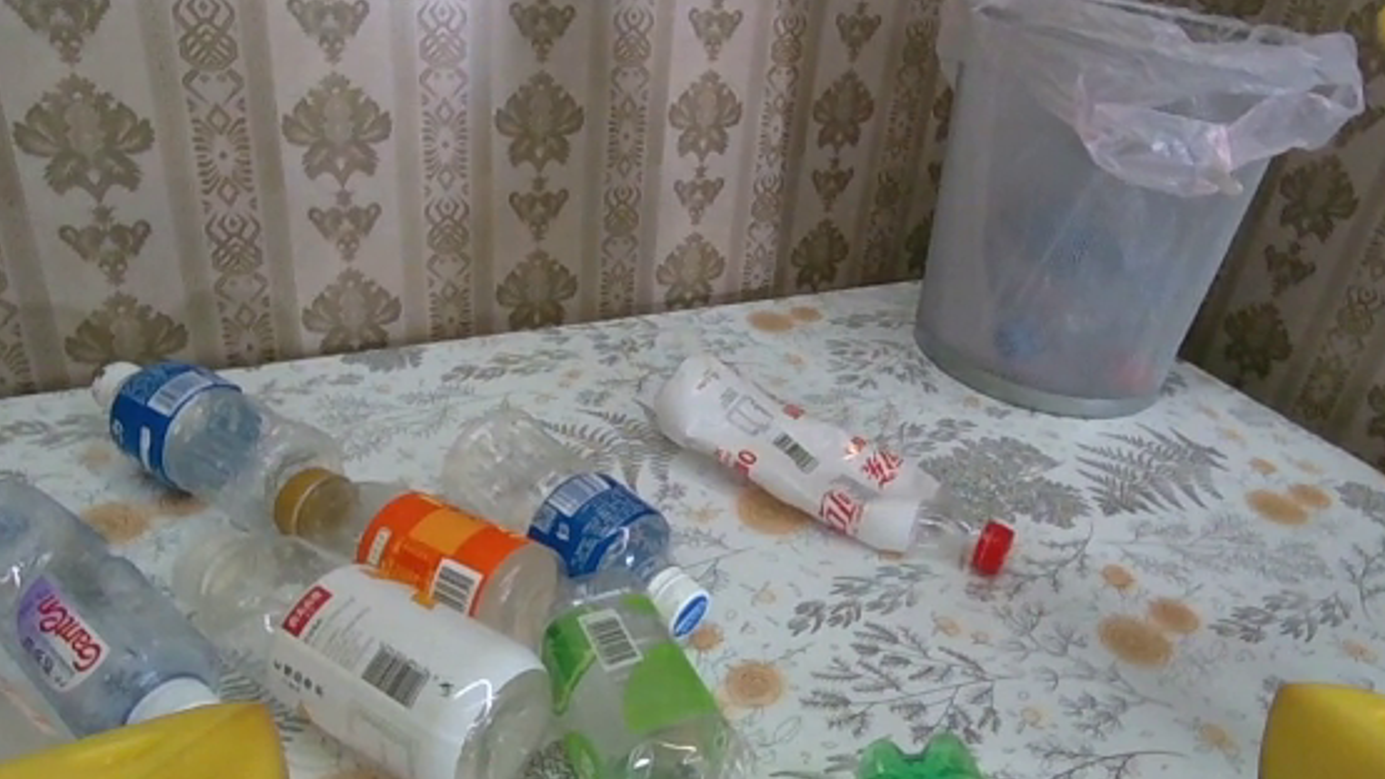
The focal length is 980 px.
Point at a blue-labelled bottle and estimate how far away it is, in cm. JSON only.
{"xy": [208, 440], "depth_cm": 51.7}
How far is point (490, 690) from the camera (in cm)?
37.1
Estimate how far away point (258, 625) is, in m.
0.45
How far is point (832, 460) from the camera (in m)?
0.61
